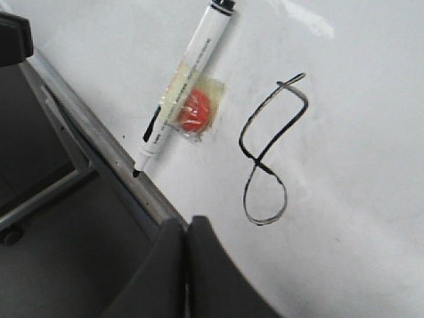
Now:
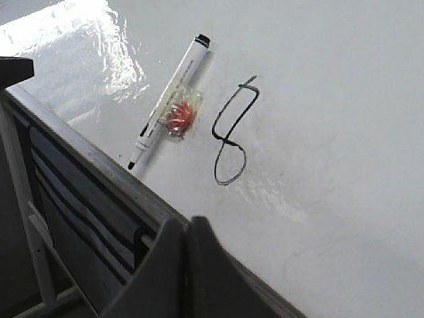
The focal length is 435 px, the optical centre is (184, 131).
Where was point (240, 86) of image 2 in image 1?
[279, 85]
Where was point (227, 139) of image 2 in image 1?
[261, 161]
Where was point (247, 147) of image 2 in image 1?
[288, 182]
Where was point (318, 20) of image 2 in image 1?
[414, 0]
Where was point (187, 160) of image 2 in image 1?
[208, 173]
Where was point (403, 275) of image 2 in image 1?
out of view
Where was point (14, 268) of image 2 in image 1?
[42, 146]
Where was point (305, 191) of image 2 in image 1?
[370, 275]
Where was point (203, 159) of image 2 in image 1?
[228, 178]
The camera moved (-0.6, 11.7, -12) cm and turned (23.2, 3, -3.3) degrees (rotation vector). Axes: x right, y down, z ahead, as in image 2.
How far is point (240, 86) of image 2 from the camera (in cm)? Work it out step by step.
Same point in image 1: (279, 85)
Lens distortion: small
With the camera's turn undone = (279, 85) rotated by (-23.2, -3, 3.3) degrees = (256, 270)
Disparity in y = 270 - 86 = 184 px
Pixels from centre = 270 - 131 = 139 px
Depth = (focal length · move down - pixels from centre · move ahead) / disparity = (435 · 11.7 - 139 · (-12)) / 184 = (5089.5 - (-1668)) / 184 = 6757.5 / 184 = 36.7 cm
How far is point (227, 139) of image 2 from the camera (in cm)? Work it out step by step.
Same point in image 1: (261, 161)
Lens distortion: small
With the camera's turn undone = (261, 161) rotated by (-23.2, -3, 3.3) degrees = (238, 357)
Disparity in y = 357 - 139 = 218 px
Pixels from centre = 357 - 131 = 226 px
Depth = (focal length · move down - pixels from centre · move ahead) / disparity = (435 · 11.7 - 226 · (-12)) / 218 = (5089.5 - (-2712)) / 218 = 7801.5 / 218 = 35.8 cm
